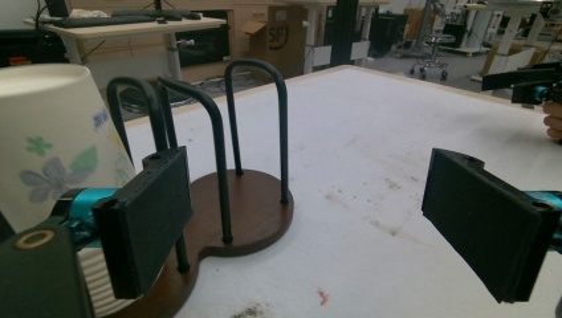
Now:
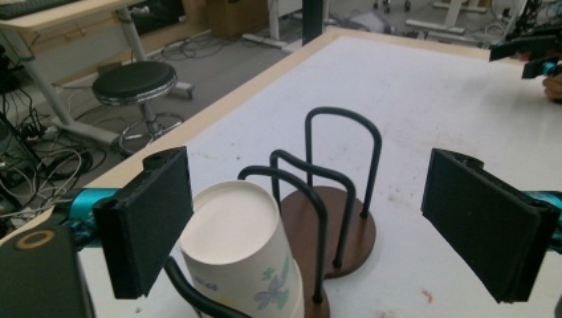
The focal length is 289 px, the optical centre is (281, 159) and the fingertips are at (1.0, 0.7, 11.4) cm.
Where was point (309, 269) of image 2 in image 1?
[192, 240]
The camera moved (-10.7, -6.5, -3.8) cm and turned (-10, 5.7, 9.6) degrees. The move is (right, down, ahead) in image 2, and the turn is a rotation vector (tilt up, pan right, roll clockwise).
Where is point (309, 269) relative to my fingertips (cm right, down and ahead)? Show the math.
Match in image 1: (192, 240)
Lens distortion: small
Corrected for the turn = (192, 240) rotated by (10, -5.7, -9.6) degrees = (174, 205)
Parallax in x = 174 - 309 = -135 px
Pixels from centre = 174 - 281 = -107 px
Depth = (focal length * move right - pixels from centre * move ahead) / parallax = (289 * (-10.7) - (-107) * (-3.8)) / (-135) = (-3092.3 - 406.6) / (-135) = -3498.9 / (-135) = 25.9 cm
Right of the camera = (x - centre x) * depth / focal length = (309 - 281) * 25.9 / 289 = 2.5 cm
Down from the camera = (y - centre y) * depth / focal length = (269 - 159) * 25.9 / 289 = 9.9 cm
From the fingertips = (right, down, depth) - fingertips = (2.5, 9.9, 25.9) - (1.0, 0.7, 11.4) = (1.5, 9.2, 14.5) cm
Between the fingers? no
